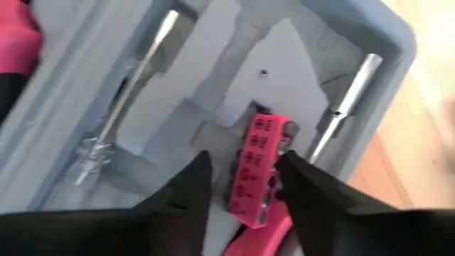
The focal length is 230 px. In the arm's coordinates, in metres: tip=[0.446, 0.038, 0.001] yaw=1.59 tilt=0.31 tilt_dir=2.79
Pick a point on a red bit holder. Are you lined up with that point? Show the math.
Red bit holder: pixel (272, 131)
Spot straight below the gripper: (249, 167)
Offset right in the picture ≈ 0.010 m
Offset up in the picture ≈ 0.018 m
Picture right, in the arm's axes = (cos(yaw), sin(yaw)) = (cos(1.59), sin(1.59)) = (-0.019, 1.000)
Picture up, in the arm's axes = (-sin(yaw), cos(yaw)) = (-1.000, -0.019)
Move = offset right · picture right + offset up · picture up = 0.010 · (-0.019, 1.000) + 0.018 · (-1.000, -0.019) = (-0.018, 0.010) m
Goal = tip + move = (0.446, 0.038) + (-0.018, 0.010) = (0.428, 0.048) m
Length of the move = √((-0.018)² + 0.010²) = 0.021 m
Lined up (within 0.02 m)? 0.021 ≥ 0.02, so no
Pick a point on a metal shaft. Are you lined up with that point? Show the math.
Metal shaft: pixel (342, 109)
Spot straight below the gripper: (249, 167)
Offset right in the picture ≈ 0.055 m
Offset up in the picture ≈ 0.028 m
Picture right, in the arm's axes = (cos(yaw), sin(yaw)) = (cos(1.59), sin(1.59)) = (-0.019, 1.000)
Picture up, in the arm's axes = (-sin(yaw), cos(yaw)) = (-1.000, -0.019)
Move = offset right · picture right + offset up · picture up = 0.055 · (-0.019, 1.000) + 0.028 · (-1.000, -0.019) = (-0.029, 0.054) m
Goal = tip + move = (0.446, 0.038) + (-0.029, 0.054) = (0.417, 0.092) m
Length of the move = √((-0.029)² + 0.054²) = 0.061 m
Lined up (within 0.02 m)? 0.061 ≥ 0.02, so no
